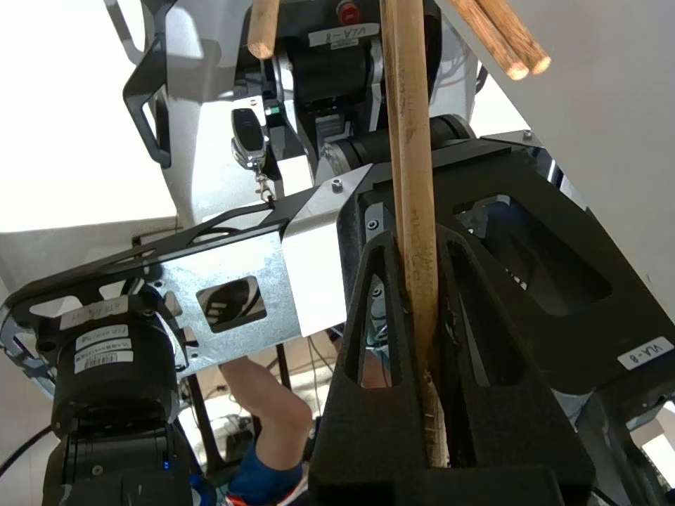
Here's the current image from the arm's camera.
- Compare the depth of the spot at (72, 59) and the spot at (98, 213); which is closer to the camera?
- the spot at (72, 59)
- Which is more close to camera, the spot at (77, 413) or the spot at (349, 178)?
- the spot at (77, 413)
- What distance separates the spot at (626, 99) from the camera in centimetres?
- 14.6 cm
- Please estimate how far the spot at (349, 178) lies from the spot at (640, 190). I need it in centimetres.
- 30.7 cm
- Say the depth of the spot at (640, 190). I need it in centimetres.
- 14.6 cm
- What depth would a depth sensor at the camera report for the spot at (71, 24) in centimetres?
- 76.7 cm
